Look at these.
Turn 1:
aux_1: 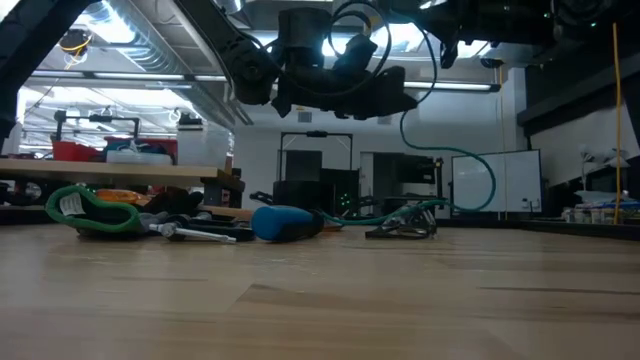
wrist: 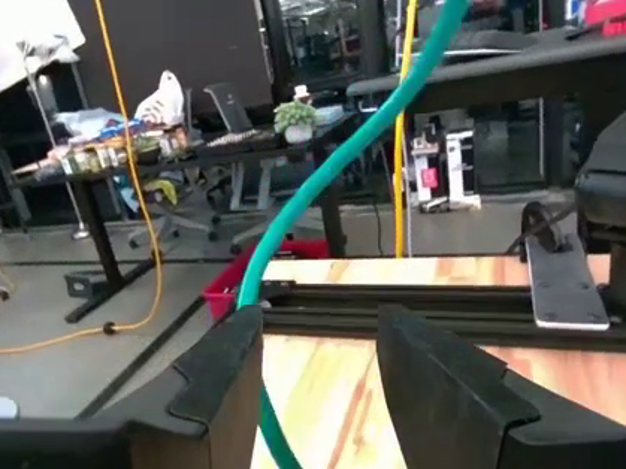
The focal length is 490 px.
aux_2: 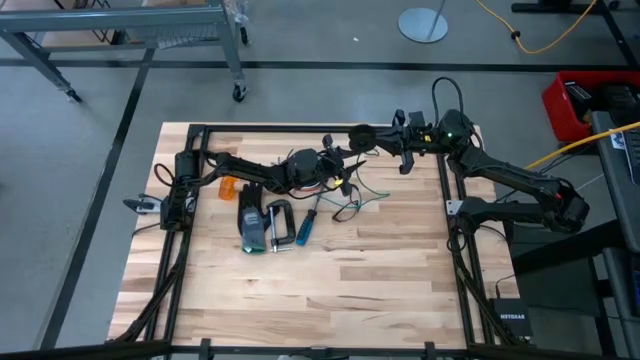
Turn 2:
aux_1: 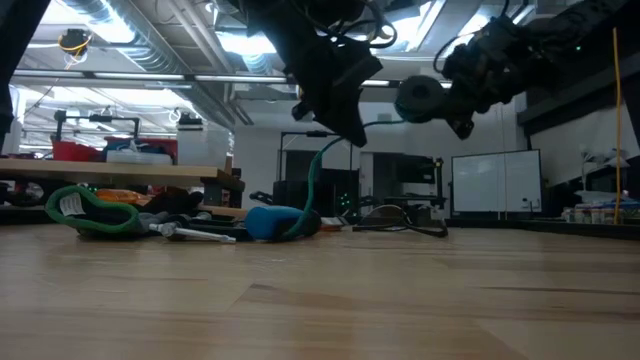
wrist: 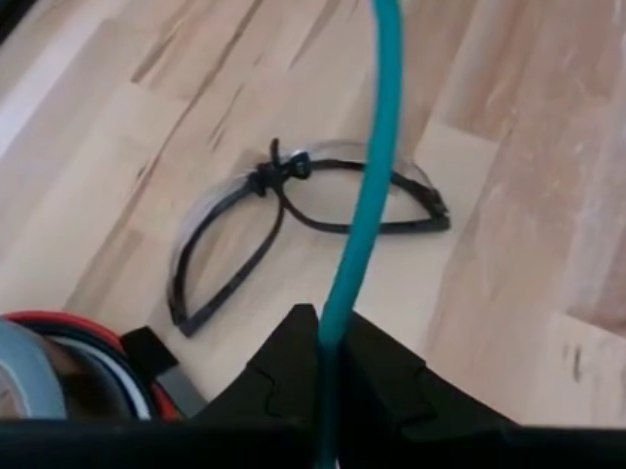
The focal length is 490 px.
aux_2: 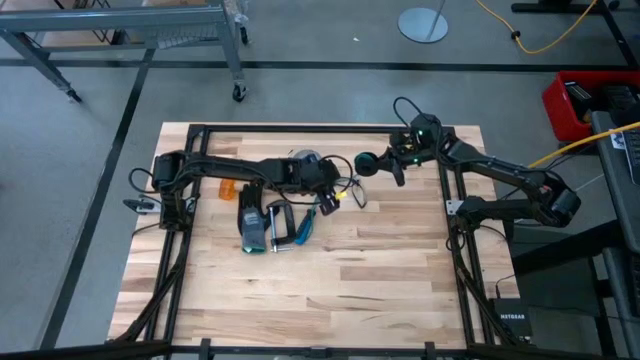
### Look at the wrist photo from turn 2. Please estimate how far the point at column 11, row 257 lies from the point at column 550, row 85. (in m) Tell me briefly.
Looks like 0.31 meters.

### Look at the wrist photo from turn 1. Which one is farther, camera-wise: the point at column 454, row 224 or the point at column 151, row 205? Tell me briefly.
The point at column 151, row 205 is further.

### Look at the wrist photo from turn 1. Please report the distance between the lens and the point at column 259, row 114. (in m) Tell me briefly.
Looks like 3.42 meters.

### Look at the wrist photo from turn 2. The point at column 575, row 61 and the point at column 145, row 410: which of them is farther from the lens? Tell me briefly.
Farther: the point at column 575, row 61

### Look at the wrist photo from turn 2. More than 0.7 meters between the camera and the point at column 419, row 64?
nope

